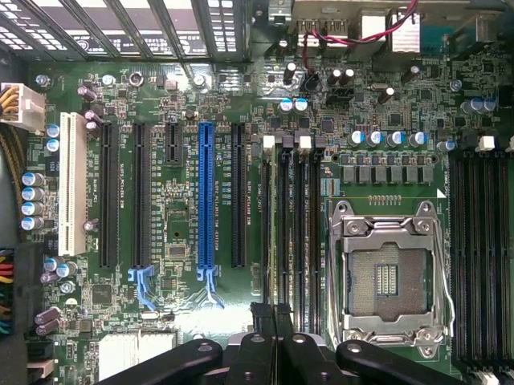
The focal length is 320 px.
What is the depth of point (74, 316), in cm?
20.1
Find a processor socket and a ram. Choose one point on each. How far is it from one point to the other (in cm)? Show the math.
Processor socket: pixel (389, 277), depth ≈ 20.6 cm
Ram: pixel (274, 224), depth ≈ 20.5 cm
Offset in the image plane ≈ 8.3 cm
Depth offset = 20.6 - 20.5 = 0.1 cm
Straight-line distance = sqrt(offset in the image plane^2 + depth offset^2) = sqrt(8.3^2 + 0.1^2) = 8.3 cm
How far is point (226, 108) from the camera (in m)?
0.208
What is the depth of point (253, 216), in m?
0.206
